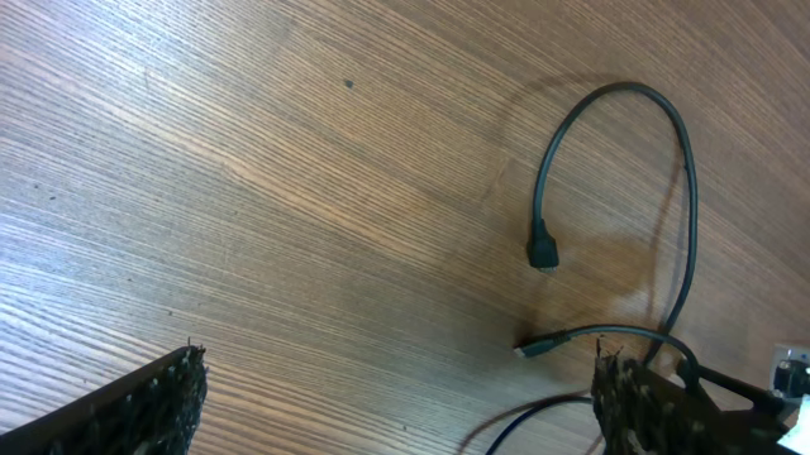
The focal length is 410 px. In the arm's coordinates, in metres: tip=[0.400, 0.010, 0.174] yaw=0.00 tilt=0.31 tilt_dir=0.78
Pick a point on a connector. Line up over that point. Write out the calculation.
Connector: pixel (541, 248)
Spot straight below the gripper: (341, 214)
Offset right in the picture ≈ 0.149 m
Offset up in the picture ≈ -0.032 m
Picture right, in the arm's axes = (cos(yaw), sin(yaw)) = (cos(0.00), sin(0.00)) = (1.000, 0.000)
Picture up, in the arm's axes = (-sin(yaw), cos(yaw)) = (0.000, 1.000)
Move = offset right * picture right + offset up * picture up = 0.149 * (1.000, 0.000) + (-0.032) * (0.000, 1.000) = (0.149, -0.032) m
Goal = tip + move = (0.400, 0.010) + (0.149, -0.032) = (0.549, -0.022) m
Length of the move = sqrt(0.149^2 + (-0.032)^2) = 0.152 m
Lined up to begin with (within 0.02 m)? 0.152 >= 0.02, so no
